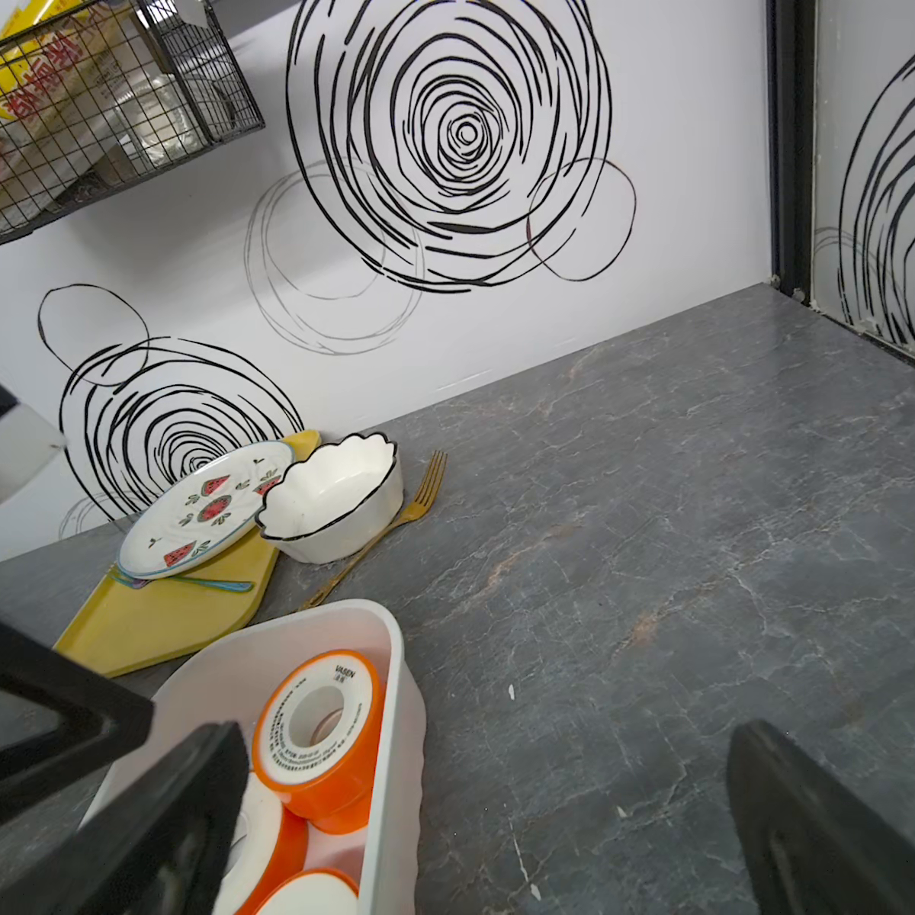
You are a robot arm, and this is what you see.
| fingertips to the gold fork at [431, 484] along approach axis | 35.8 cm. |
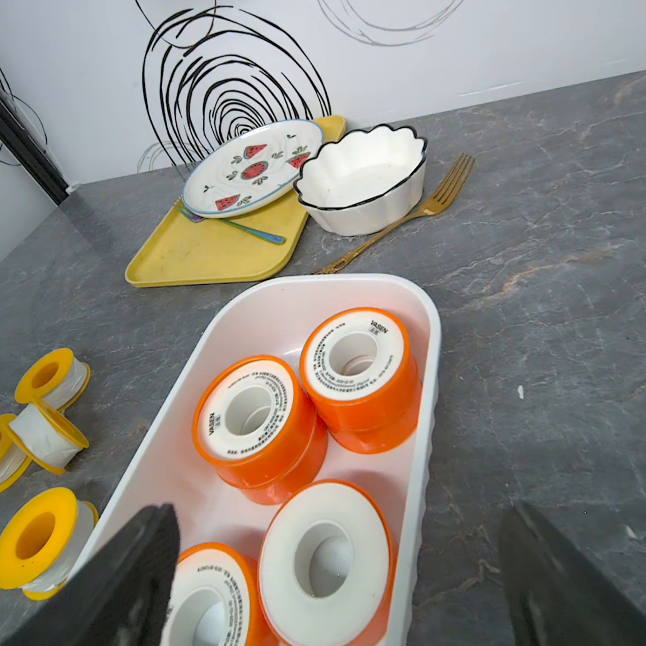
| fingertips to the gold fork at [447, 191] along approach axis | 35.2 cm. |
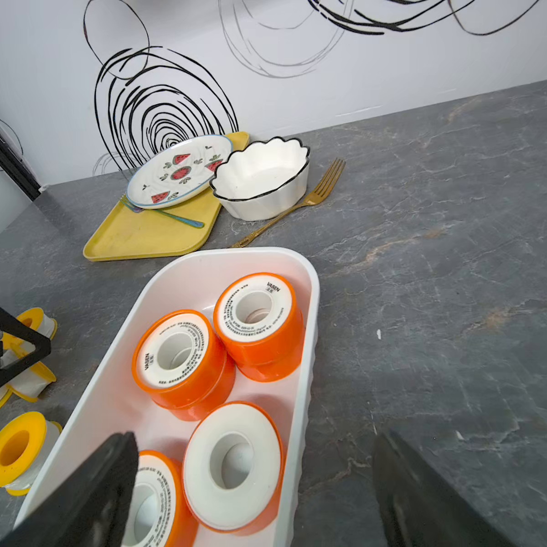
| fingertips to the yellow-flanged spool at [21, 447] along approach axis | 11.9 cm. |
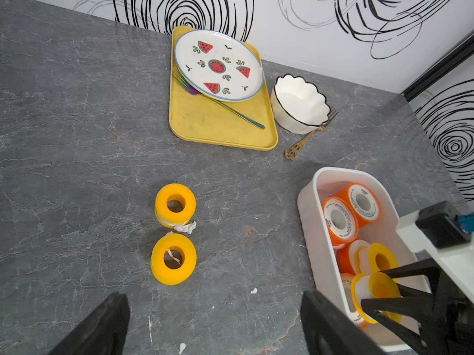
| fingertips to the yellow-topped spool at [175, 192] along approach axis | 21.6 cm. |
